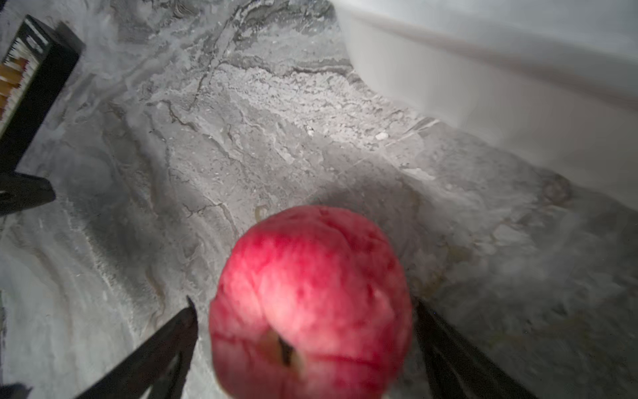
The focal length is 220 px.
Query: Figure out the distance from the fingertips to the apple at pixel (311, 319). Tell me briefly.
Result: The distance separating the apple at pixel (311, 319) from the fingertips is 1.8 in.
